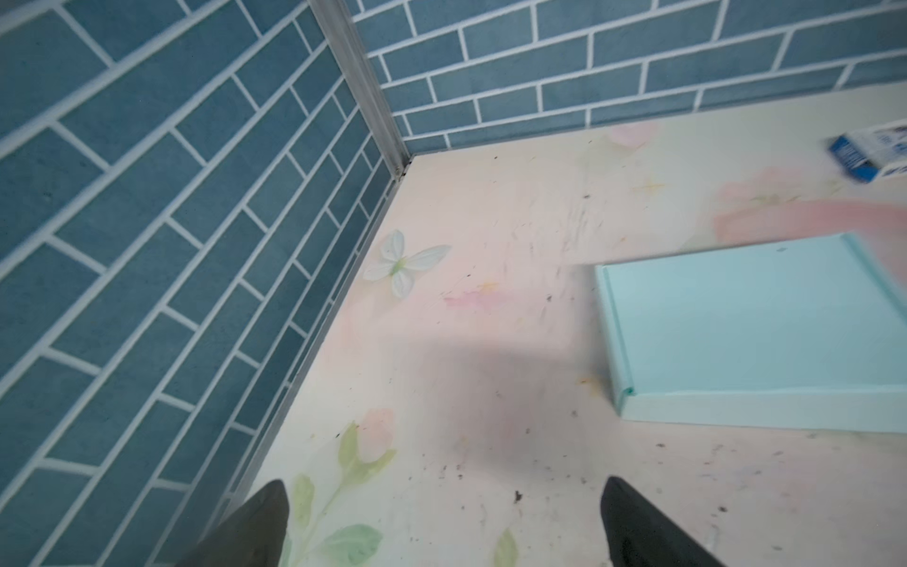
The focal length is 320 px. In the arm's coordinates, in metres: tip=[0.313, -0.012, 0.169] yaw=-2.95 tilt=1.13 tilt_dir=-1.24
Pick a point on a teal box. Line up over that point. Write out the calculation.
Teal box: pixel (760, 335)
Spot straight below the gripper: (504, 534)
Offset right in the picture ≈ 0.175 m
Offset up in the picture ≈ 0.088 m
Picture right, in the arm's axes = (cos(yaw), sin(yaw)) = (cos(-2.95), sin(-2.95)) = (-0.982, -0.190)
Picture up, in the arm's axes = (-sin(yaw), cos(yaw)) = (0.190, -0.982)
Move = offset right × picture right + offset up × picture up = 0.175 × (-0.982, -0.190) + 0.088 × (0.190, -0.982) = (-0.155, -0.120) m
New position = tip + move = (0.313, -0.012) + (-0.155, -0.120) = (0.158, -0.132) m
Distance to move = √((-0.155)² + (-0.120)²) = 0.196 m
Lined up already (within 0.02 m)? 0.196 ≥ 0.02, so no
